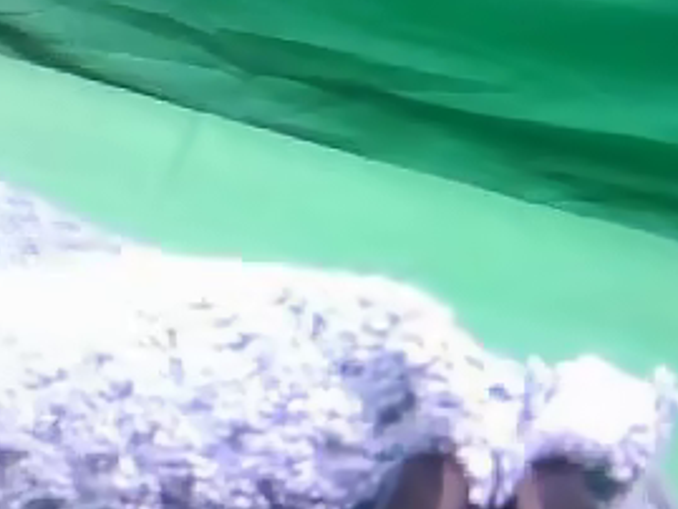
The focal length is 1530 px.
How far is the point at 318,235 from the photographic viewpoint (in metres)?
0.583

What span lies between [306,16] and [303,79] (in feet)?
0.132

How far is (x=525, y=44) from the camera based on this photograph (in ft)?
1.850

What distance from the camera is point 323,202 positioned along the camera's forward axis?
0.592m

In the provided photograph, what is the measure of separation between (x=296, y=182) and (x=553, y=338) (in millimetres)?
120

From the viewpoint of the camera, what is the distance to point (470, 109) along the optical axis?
0.608 metres

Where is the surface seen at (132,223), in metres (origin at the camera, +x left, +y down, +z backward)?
(0.078, -0.012, -0.590)

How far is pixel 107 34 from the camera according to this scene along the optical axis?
65.6cm

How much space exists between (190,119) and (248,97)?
0.035 meters

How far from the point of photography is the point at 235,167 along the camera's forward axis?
60.3 cm

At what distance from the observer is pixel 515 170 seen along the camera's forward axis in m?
0.609

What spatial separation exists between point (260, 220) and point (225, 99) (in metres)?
0.078

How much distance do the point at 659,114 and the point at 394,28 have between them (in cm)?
10.6

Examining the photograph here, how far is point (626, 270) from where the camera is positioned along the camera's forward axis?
1.863ft

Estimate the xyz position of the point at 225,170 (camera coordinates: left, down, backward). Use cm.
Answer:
(4.4, -3.3, -60.3)

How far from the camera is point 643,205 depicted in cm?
59.5

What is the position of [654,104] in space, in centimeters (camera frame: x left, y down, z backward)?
(-11.7, -5.6, -56.3)

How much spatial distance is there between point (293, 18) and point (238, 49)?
0.041 m
